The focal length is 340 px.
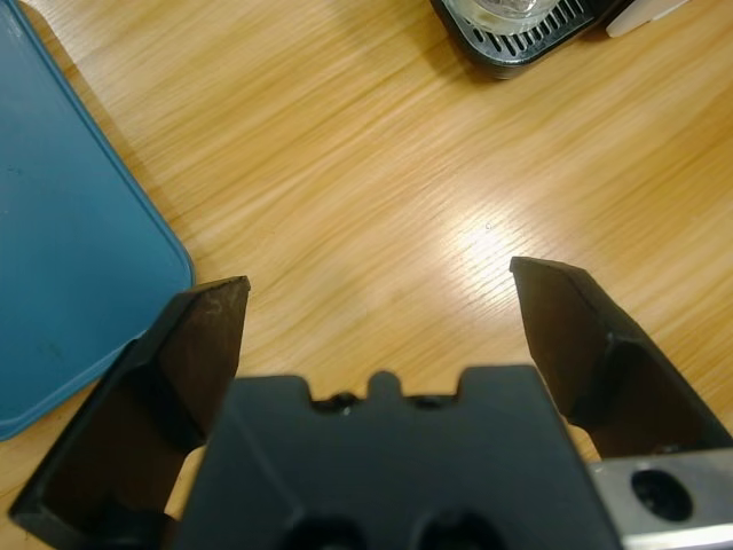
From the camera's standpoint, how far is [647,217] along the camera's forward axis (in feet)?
0.740

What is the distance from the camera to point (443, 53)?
205 millimetres

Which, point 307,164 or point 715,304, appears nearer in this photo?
point 307,164

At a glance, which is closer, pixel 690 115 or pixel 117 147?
pixel 117 147

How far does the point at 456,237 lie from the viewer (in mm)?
214

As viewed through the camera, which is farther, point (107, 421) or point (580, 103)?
point (580, 103)

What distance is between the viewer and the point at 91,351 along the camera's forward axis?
0.644 ft

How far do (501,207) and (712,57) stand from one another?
191 millimetres

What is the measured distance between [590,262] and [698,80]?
0.149m

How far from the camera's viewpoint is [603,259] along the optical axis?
0.736ft

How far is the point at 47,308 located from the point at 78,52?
0.485ft

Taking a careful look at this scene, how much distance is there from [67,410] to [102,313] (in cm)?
6.3

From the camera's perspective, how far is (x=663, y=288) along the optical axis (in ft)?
0.754

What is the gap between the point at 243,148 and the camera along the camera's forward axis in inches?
7.81

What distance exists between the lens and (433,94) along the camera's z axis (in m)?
0.207

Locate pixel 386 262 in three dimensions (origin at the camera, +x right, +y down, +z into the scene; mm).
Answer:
(8, -21, 211)

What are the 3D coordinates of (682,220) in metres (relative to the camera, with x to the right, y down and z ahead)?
(0.209, -0.052, 0.228)
